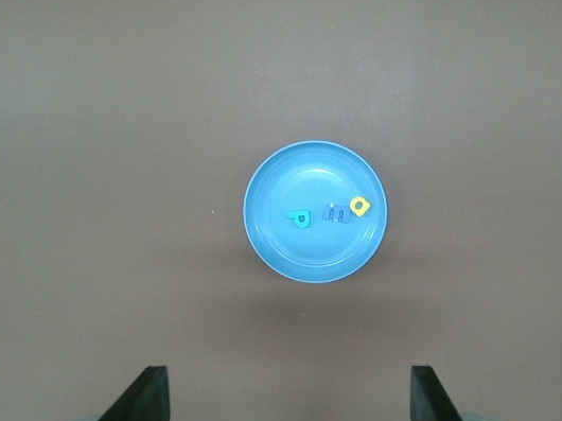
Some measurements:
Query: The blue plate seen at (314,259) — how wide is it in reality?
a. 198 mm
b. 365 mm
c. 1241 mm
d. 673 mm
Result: a. 198 mm
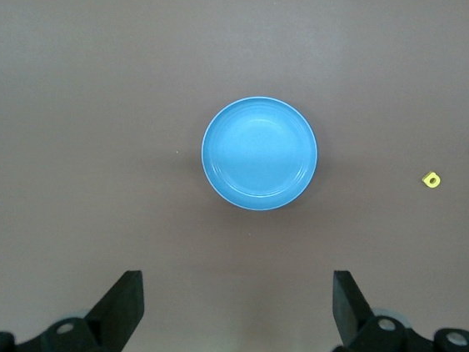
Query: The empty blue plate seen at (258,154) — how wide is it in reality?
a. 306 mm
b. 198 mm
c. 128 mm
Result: b. 198 mm
